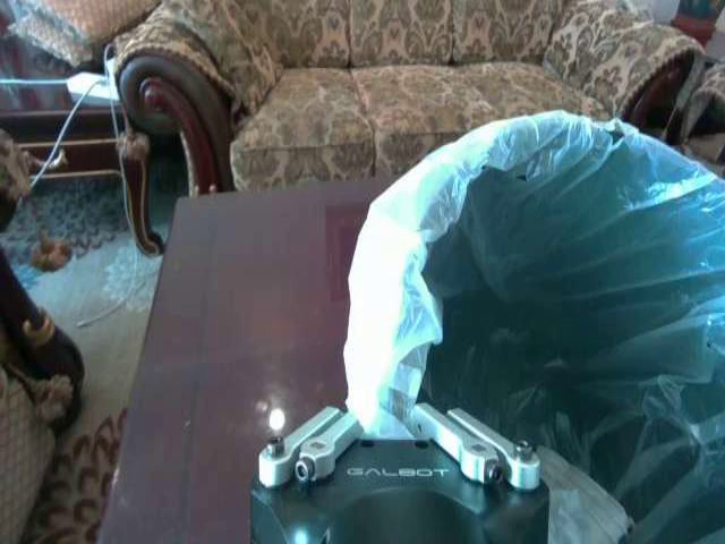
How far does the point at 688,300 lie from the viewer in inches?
10.08

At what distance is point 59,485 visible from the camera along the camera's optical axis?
1003mm

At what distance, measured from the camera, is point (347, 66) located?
5.711 ft

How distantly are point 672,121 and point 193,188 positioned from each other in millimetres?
2026

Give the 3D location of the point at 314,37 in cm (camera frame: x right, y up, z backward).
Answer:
(-24.7, 80.8, -167.2)

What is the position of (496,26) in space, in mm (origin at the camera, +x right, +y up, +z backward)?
(633, 919, -1813)

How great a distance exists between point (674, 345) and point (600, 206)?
0.302ft

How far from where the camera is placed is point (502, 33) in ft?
5.996

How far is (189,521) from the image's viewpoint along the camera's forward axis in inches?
18.48

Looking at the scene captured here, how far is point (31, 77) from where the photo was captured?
1.368 metres

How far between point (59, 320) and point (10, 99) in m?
0.588

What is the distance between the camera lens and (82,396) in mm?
1167

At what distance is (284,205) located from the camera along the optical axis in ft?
3.102

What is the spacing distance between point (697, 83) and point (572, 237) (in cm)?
183.0

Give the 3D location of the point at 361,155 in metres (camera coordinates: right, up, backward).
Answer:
(-0.025, 0.332, -1.372)

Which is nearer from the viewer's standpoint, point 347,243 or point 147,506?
point 147,506

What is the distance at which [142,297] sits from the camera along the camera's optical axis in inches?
55.95

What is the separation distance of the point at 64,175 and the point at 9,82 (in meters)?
0.303

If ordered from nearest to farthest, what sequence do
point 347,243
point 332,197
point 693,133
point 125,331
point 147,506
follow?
point 147,506
point 347,243
point 332,197
point 125,331
point 693,133

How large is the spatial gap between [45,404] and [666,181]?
126.7cm

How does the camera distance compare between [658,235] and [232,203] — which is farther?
[232,203]

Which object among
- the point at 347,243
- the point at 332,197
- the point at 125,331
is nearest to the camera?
the point at 347,243

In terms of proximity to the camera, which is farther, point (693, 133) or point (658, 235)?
point (693, 133)
